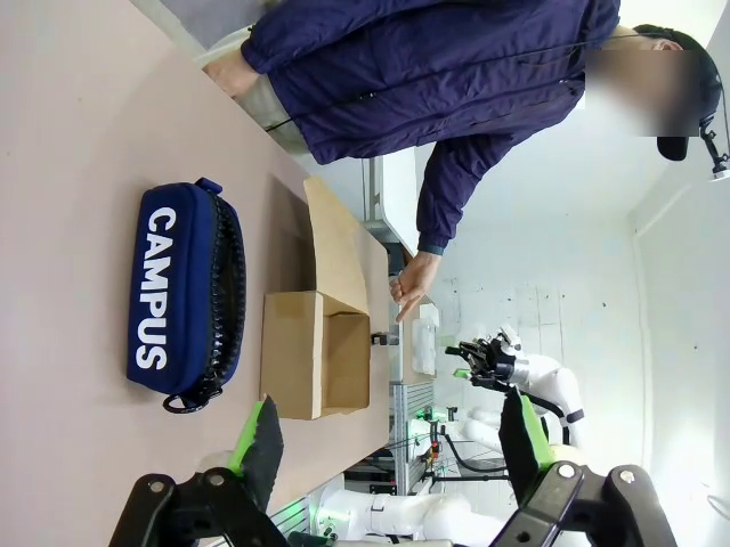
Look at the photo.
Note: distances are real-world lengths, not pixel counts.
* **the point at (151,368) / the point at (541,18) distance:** 0.7 m
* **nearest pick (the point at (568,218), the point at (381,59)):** the point at (381,59)
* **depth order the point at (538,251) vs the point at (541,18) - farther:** the point at (538,251)
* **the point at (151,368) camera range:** 0.3 m
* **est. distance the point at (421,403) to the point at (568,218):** 2.1 m
